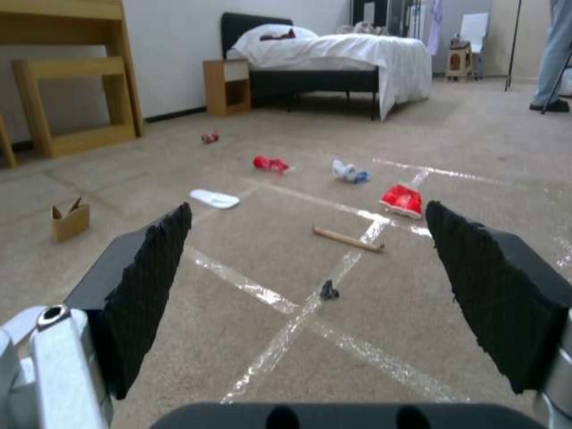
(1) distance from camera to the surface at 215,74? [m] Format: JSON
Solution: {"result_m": 3.06}
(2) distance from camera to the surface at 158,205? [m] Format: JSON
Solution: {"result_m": 1.29}
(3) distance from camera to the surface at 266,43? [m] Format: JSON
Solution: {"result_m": 3.23}
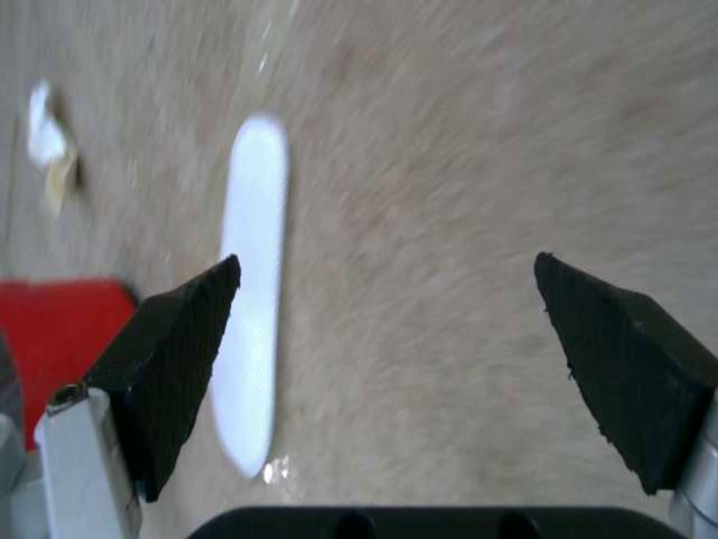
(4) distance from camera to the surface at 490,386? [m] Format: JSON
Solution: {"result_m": 0.24}
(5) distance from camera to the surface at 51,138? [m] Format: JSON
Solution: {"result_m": 0.61}
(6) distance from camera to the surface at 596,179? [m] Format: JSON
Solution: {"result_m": 0.19}
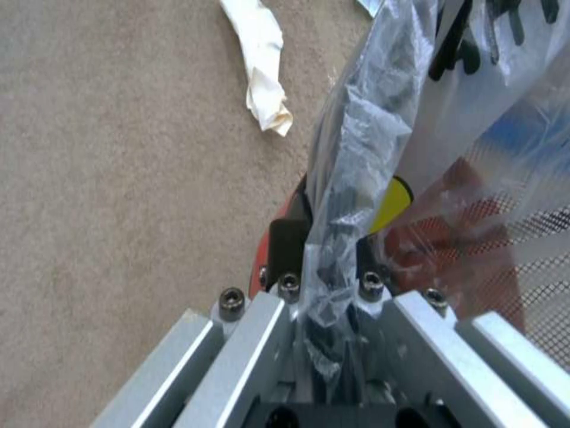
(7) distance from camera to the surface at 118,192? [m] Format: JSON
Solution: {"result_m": 0.40}
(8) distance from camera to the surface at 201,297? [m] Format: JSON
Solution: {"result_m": 0.38}
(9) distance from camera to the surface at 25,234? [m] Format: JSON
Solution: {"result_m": 0.36}
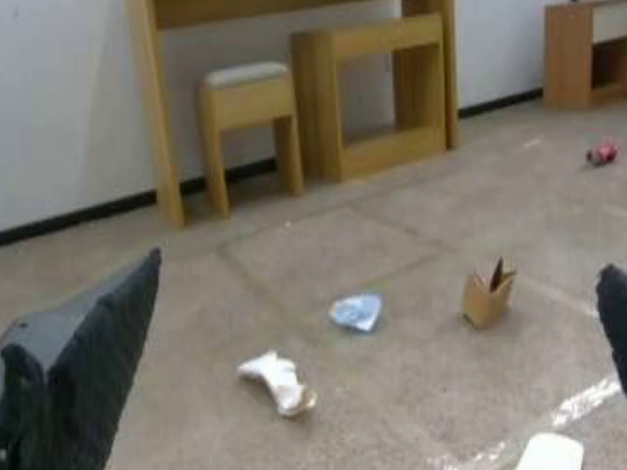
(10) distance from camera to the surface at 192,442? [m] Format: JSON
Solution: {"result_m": 1.06}
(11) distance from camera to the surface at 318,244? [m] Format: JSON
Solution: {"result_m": 1.87}
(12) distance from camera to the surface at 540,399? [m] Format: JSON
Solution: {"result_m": 1.01}
